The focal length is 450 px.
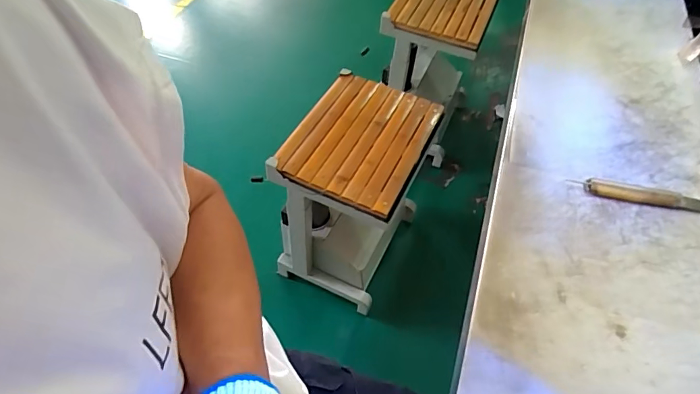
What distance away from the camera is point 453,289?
151.2 cm

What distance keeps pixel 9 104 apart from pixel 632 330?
0.59 meters

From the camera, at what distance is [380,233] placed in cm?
120.7

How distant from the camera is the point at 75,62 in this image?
0.24 m

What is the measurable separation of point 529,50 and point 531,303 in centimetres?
52.0

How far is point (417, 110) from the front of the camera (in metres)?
1.12

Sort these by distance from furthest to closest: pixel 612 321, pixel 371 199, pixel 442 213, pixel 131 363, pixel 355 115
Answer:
pixel 442 213
pixel 355 115
pixel 371 199
pixel 612 321
pixel 131 363

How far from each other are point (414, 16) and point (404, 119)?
16.40 inches

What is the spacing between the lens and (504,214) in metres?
0.60

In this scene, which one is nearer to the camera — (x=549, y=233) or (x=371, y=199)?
(x=549, y=233)

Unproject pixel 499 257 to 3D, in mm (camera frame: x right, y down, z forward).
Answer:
(184, 74, 559)

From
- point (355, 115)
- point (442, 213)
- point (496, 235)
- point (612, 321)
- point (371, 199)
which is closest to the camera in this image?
point (612, 321)

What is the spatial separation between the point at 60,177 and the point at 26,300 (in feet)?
0.20

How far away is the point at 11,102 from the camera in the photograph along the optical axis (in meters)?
0.20

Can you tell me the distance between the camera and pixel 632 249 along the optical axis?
22.50 inches

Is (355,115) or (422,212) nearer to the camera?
(355,115)

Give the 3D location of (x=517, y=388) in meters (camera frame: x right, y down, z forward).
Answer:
(0.170, 0.194, 0.464)

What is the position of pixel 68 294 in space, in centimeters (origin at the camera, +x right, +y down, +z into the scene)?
(-13.1, 4.5, 21.2)

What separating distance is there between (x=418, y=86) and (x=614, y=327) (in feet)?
4.12

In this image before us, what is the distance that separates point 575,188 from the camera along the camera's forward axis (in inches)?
24.62

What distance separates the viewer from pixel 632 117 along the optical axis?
28.58 inches

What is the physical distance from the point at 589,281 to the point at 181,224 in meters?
0.46

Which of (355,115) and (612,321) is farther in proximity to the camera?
(355,115)
